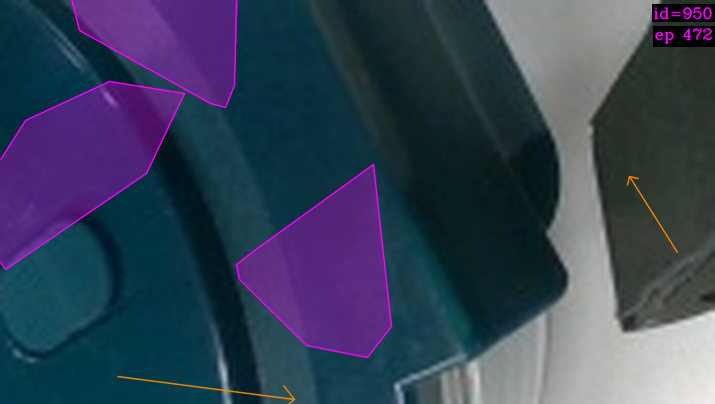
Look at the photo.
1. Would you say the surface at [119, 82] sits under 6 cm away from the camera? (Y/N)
N
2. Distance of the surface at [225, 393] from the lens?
8.9 cm
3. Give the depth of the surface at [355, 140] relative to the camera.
7.7 cm
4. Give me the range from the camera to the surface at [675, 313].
9.3 cm
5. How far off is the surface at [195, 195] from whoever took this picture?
8.9 cm
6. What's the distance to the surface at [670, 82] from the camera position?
8.6 cm
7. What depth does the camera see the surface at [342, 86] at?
7.7 cm
